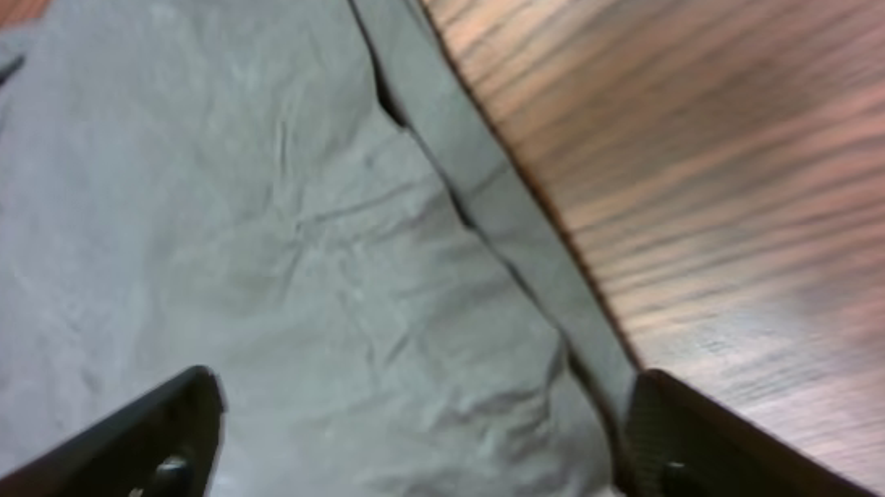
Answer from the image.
What about the grey cloth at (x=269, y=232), within 8.1 centimetres of the jaw tips? True or false? -> False
